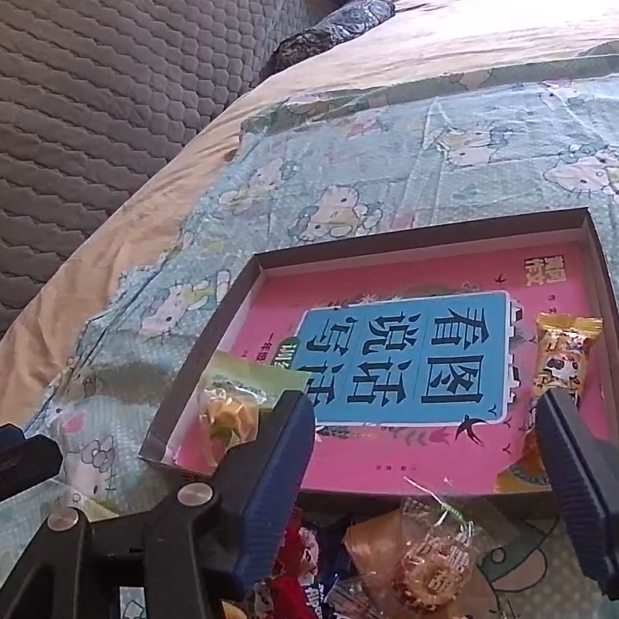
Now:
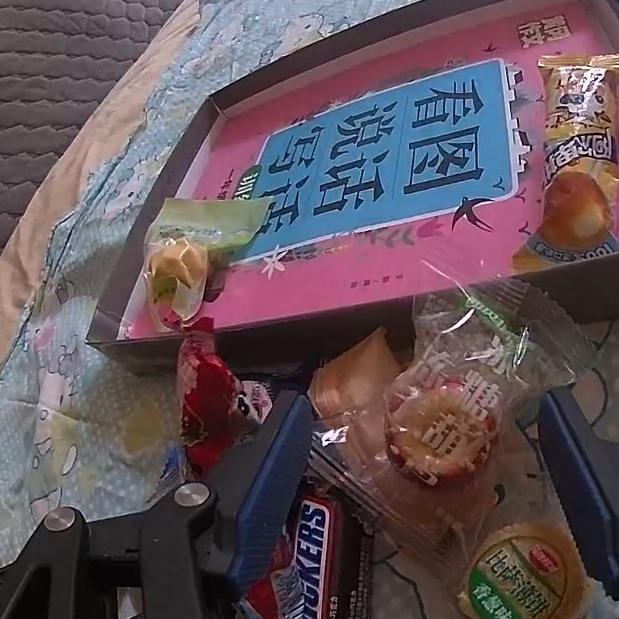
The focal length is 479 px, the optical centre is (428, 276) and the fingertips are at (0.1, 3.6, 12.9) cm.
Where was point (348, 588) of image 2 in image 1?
out of view
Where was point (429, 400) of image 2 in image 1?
[430, 563]
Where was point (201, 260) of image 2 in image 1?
[251, 416]
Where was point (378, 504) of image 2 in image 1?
out of view
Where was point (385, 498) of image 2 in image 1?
[393, 618]
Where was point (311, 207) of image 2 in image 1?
[345, 393]
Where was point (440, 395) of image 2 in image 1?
[437, 560]
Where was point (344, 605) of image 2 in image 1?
out of view
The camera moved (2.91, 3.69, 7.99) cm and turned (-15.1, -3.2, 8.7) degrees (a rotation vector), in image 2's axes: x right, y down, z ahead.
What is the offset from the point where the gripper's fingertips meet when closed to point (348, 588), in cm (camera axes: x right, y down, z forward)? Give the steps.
Same point in image 1: out of view, so can't triangulate
Depth ≈ 12.5 cm
Right of the camera ≈ -2.5 cm
Down from the camera ≈ 9.7 cm
Offset = (right, down, depth) - fingertips = (-2.5, 9.7, 12.5) - (0.1, 3.6, 12.9) = (-2.6, 6.1, -0.4) cm
Between the fingers? no
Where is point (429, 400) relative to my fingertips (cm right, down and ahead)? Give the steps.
Same point in image 1: (430, 563)
Lens distortion: too large to triangulate
Depth ≈ 12.2 cm
Right of the camera = (x - centre x) × depth / focal length = (429 - 428) × 12.2 / 479 = 0.0 cm
Down from the camera = (y - centre y) × depth / focal length = (400 - 276) × 12.2 / 479 = 3.2 cm
Offset = (right, down, depth) - fingertips = (0.0, 3.2, 12.2) - (0.1, 3.6, 12.9) = (-0.1, -0.4, -0.7) cm
Between the fingers? yes
